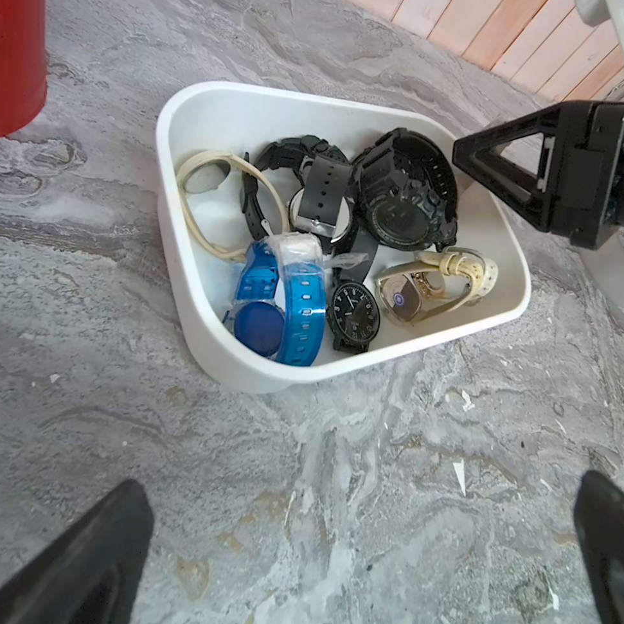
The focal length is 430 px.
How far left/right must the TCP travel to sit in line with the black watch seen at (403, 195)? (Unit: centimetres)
Right 2.6 cm

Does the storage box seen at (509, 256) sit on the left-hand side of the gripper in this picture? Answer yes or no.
No

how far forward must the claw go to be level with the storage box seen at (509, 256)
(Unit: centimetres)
21.8 cm

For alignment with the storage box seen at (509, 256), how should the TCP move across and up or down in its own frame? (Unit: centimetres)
Right 10.9 cm and down 6.0 cm

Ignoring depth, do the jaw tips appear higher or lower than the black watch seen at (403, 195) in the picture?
Lower

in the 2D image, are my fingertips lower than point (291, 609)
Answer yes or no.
No

